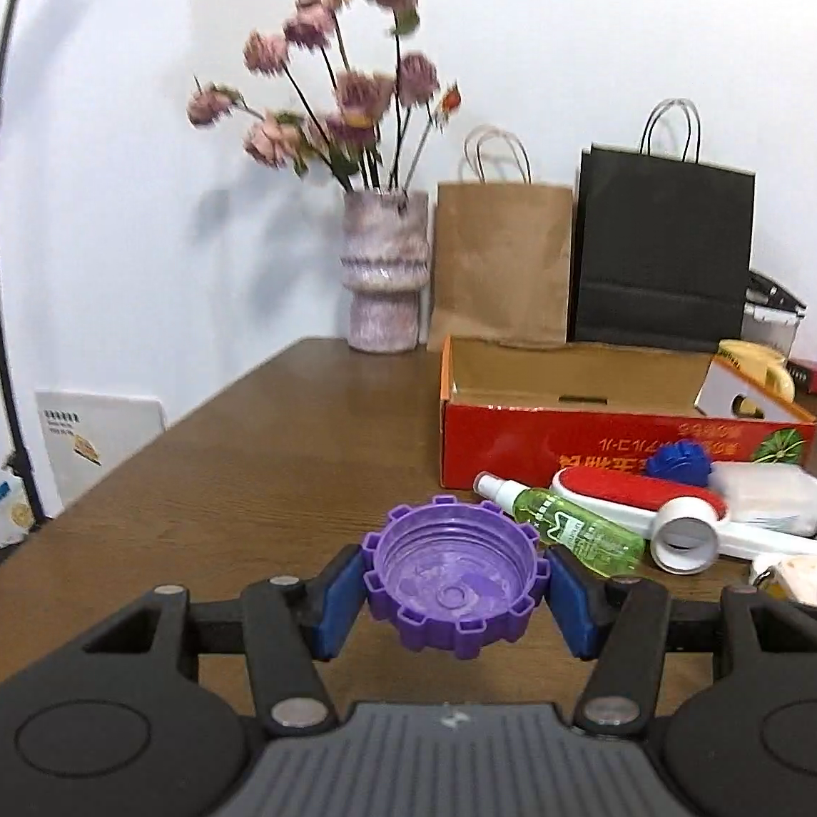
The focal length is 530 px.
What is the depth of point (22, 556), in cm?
27.0
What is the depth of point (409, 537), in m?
0.155
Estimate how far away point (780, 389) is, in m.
0.562
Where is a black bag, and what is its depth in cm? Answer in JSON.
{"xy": [664, 228], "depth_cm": 66.9}
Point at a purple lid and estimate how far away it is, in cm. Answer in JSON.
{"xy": [458, 576], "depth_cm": 15.2}
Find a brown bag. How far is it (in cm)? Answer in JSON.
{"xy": [501, 245], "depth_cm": 74.8}
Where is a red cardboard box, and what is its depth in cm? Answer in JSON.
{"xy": [521, 412], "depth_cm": 38.2}
